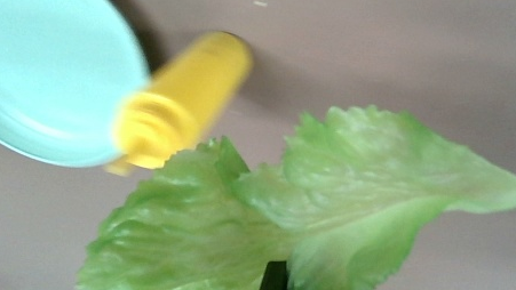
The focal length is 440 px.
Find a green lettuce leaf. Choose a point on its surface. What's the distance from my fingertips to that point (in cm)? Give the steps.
Where the fingertips would meet: pixel (296, 289), depth ≈ 16.4 cm
Green lettuce leaf: pixel (362, 177), depth ≈ 16.1 cm
Forward = object depth - fingertip depth = 16.1 - 16.4 = -0.3 cm
Right of the fingertips ≈ 2.4 cm
Down from the fingertips ≈ -4.2 cm
Distance = sqrt(forward^2 + right^2 + down^2) = sqrt((-0.3)^2 + 2.4^2 + (-4.2)^2) = 4.8 cm
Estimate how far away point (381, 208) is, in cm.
16.0
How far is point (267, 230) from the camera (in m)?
0.161
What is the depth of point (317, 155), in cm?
16.2
